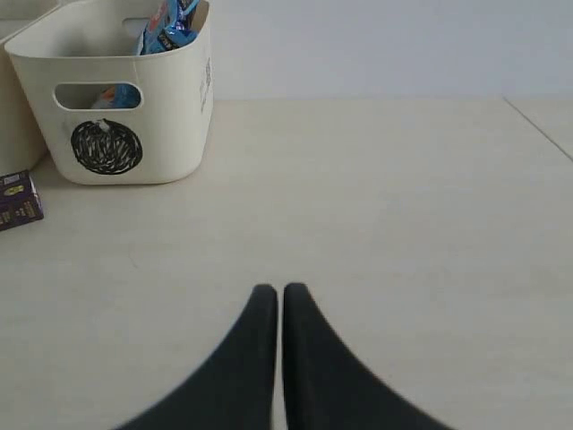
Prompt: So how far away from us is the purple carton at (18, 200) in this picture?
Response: About 40.8 centimeters.

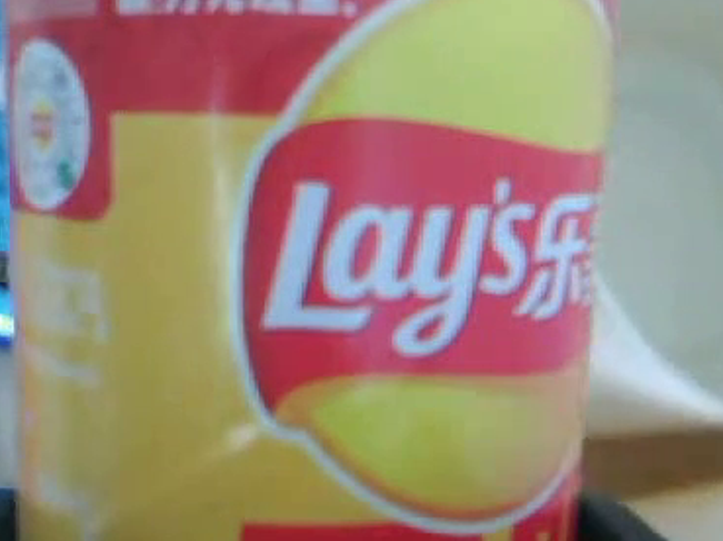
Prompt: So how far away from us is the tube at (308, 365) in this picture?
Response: About 7.7 centimeters.

